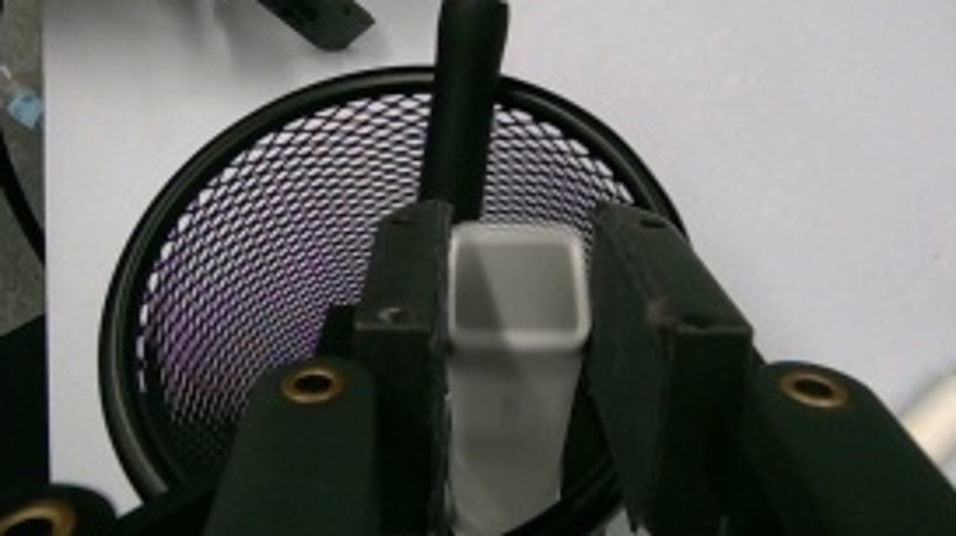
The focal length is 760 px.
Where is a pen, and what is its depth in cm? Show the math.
Pixel: (467, 50)
Edges: (435, 54), (502, 61)
Size in the image = √((502 − 435)² + (61 − 54)²) = 67 px
Physical size ≈ 1.1 cm
Distance = focal length × physical size / size in the image = 760 × 1.1 / 67 = 12.5 cm
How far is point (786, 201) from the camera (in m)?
0.23
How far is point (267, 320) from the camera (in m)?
0.15
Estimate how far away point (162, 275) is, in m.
0.13
